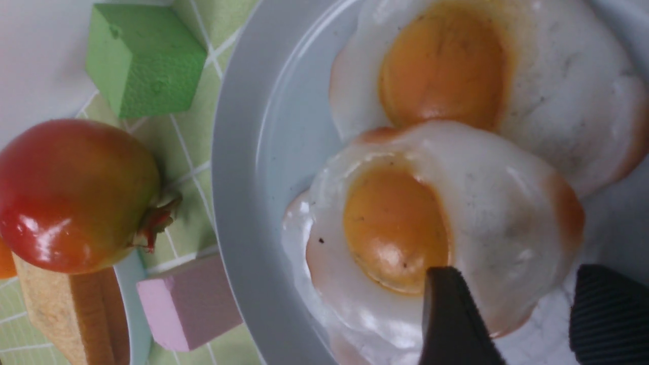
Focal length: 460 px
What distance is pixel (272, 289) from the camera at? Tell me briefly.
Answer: It's 20.5cm away.
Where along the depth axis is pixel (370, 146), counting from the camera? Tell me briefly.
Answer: Estimated at 14.0cm.
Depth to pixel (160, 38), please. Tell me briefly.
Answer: 19.9cm or so.
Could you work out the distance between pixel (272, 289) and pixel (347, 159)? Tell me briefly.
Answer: Close to 8.5cm.
